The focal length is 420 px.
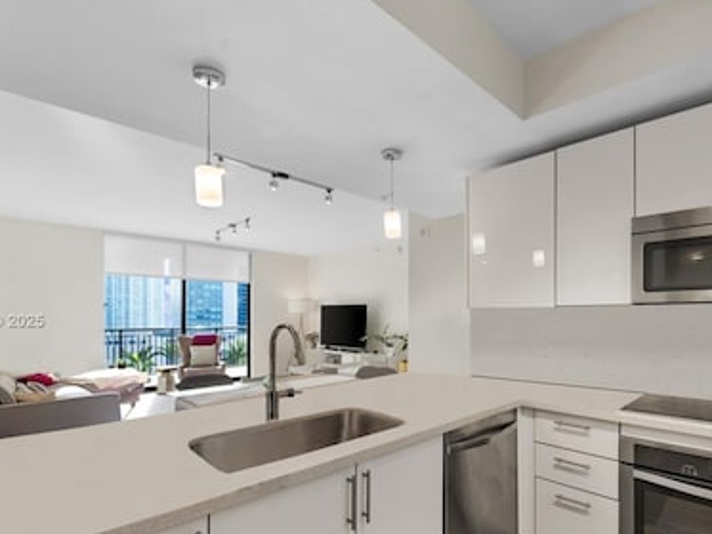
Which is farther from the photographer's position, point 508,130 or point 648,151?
point 508,130

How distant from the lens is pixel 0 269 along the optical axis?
6766mm

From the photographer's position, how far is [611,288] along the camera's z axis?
76.2 inches

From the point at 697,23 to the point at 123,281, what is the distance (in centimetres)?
840

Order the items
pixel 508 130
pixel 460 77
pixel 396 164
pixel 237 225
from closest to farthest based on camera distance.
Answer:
1. pixel 460 77
2. pixel 508 130
3. pixel 396 164
4. pixel 237 225

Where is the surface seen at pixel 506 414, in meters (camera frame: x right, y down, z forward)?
(0.75, 0.73, 1.91)

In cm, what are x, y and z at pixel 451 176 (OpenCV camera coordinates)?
(69, -59, 291)

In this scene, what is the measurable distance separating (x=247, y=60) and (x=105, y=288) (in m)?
7.01

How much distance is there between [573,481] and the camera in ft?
5.69

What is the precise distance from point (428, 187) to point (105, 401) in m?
3.05

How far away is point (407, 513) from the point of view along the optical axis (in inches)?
54.9

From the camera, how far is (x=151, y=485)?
1053 millimetres

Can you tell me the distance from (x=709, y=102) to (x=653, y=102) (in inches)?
10.5

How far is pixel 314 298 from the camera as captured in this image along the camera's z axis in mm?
9412

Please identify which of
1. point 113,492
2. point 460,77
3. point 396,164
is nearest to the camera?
point 113,492

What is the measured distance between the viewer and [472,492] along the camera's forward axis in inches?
64.7

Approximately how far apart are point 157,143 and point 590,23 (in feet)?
9.77

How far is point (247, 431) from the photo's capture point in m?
1.59

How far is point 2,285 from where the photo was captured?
22.1ft

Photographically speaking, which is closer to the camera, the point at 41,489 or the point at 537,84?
the point at 41,489

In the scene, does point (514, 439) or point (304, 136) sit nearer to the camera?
point (514, 439)

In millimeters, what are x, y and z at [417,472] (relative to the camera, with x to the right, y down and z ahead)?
(237, 763, 1451)

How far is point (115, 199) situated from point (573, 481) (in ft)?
17.9
